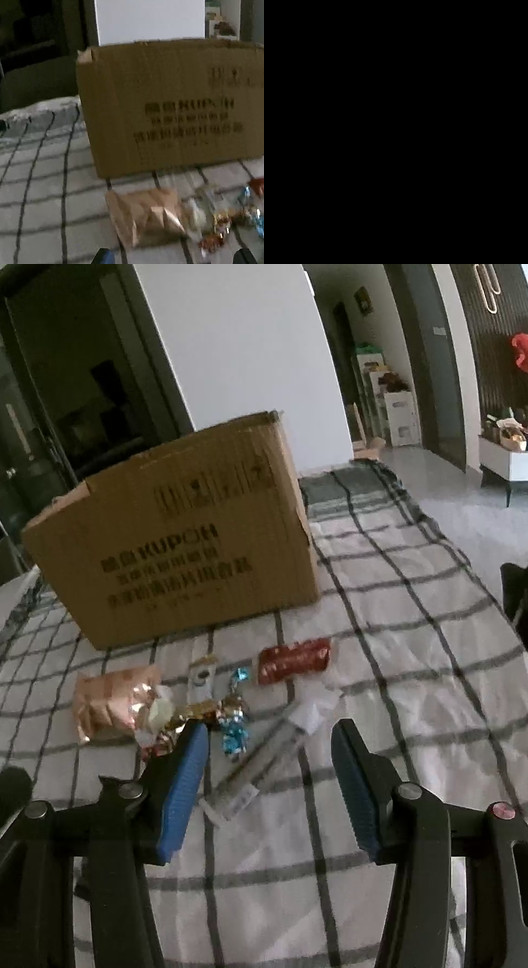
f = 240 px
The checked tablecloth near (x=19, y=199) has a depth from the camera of 12 inches.
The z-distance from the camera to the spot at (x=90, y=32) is 50 inches.
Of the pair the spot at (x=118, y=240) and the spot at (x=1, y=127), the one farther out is the spot at (x=1, y=127).
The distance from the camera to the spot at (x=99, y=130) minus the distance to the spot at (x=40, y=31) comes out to -101 inches.
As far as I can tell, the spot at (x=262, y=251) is 7 inches from the camera.
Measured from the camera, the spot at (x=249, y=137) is 11 inches away.
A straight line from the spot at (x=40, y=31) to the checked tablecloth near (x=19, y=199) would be 123 inches long.
